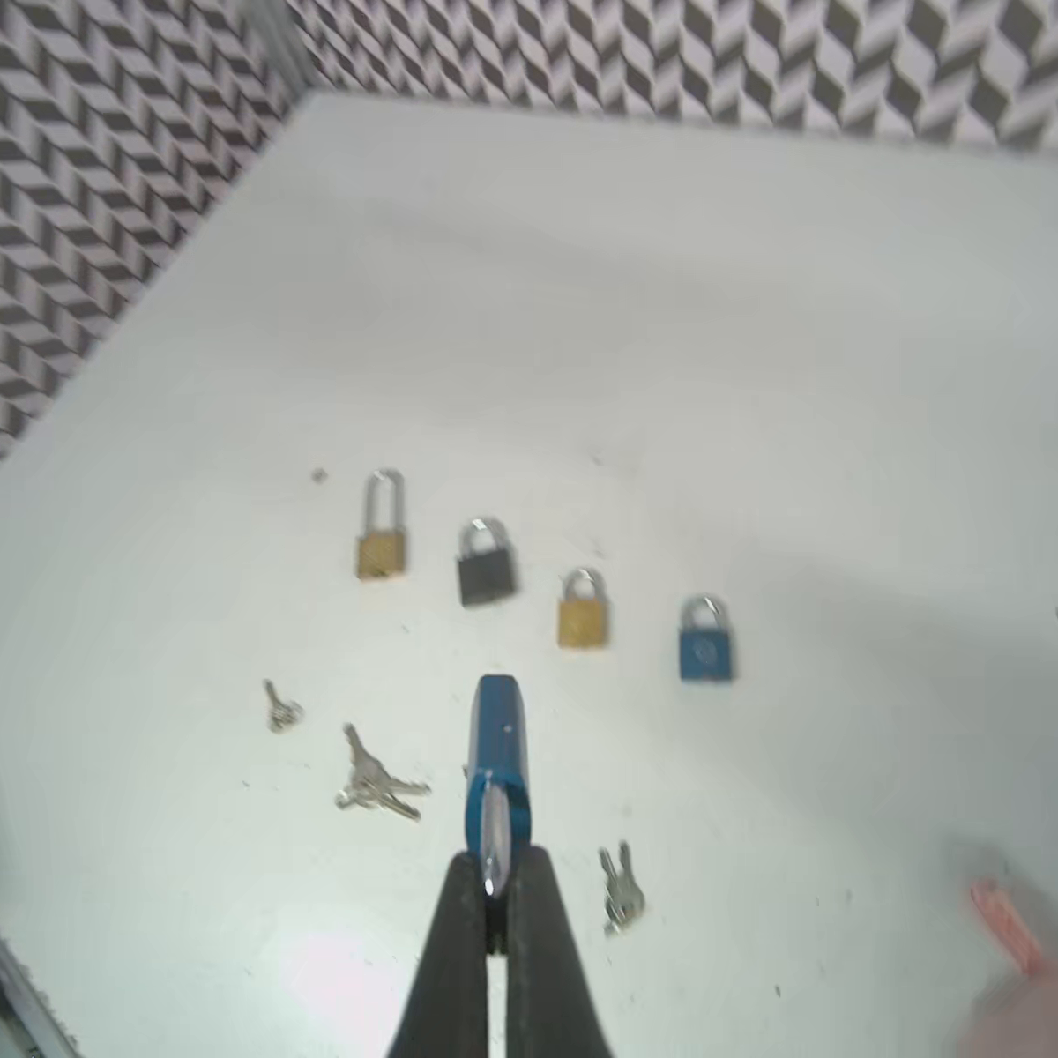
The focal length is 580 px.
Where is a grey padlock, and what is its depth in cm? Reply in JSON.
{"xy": [482, 567], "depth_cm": 34.9}
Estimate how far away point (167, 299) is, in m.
0.572
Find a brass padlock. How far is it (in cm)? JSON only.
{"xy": [382, 548], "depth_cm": 37.7}
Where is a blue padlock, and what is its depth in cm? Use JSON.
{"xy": [705, 641], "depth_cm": 29.8}
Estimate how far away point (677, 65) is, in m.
0.466
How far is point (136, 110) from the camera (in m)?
0.584
